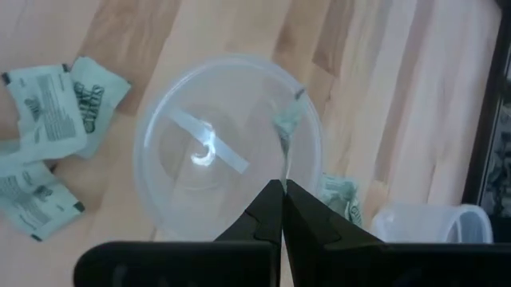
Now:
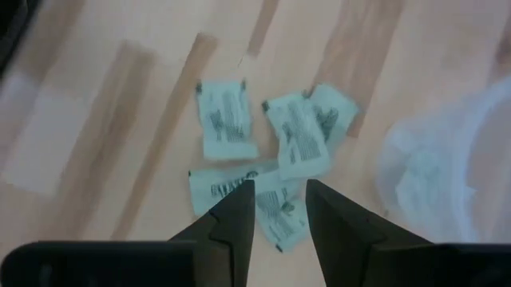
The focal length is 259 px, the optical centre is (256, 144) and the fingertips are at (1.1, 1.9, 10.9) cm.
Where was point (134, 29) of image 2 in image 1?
out of view
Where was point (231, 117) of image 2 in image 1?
out of view
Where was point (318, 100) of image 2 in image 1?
[79, 74]
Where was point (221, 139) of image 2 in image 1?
out of view
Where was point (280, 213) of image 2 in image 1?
[33, 199]
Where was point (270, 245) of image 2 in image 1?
[24, 234]
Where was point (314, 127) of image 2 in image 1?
[70, 104]
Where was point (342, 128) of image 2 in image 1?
[109, 106]
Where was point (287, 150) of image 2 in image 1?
[34, 128]
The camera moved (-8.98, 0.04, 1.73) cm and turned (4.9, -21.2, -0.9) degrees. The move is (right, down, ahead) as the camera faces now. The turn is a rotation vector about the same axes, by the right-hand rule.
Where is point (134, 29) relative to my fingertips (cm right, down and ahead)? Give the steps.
In image 1: out of view, so can't triangulate
Depth by eye ≈ 17.6 cm
Right of the camera = (x - centre x) · depth / focal length = (134 - 256) · 17.6 / 259 = -8.3 cm
Down from the camera = (y - centre y) · depth / focal length = (29 - 144) · 17.6 / 259 = -7.8 cm
Offset = (right, down, depth) - fingertips = (-8.3, -7.8, 17.6) - (1.1, 1.9, 10.9) = (-9.4, -9.7, 6.7) cm
Would the fingertips close on that exact spot? no
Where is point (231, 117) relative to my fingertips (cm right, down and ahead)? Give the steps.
In image 1: out of view, so can't triangulate
Depth by eye ≈ 17.7 cm
Right of the camera = (x - centre x) · depth / focal length = (231 - 256) · 17.7 / 259 = -1.7 cm
Down from the camera = (y - centre y) · depth / focal length = (117 - 144) · 17.7 / 259 = -1.8 cm
Offset = (right, down, depth) - fingertips = (-1.7, -1.8, 17.7) - (1.1, 1.9, 10.9) = (-2.8, -3.7, 6.8) cm
Would the fingertips close on that exact spot? no
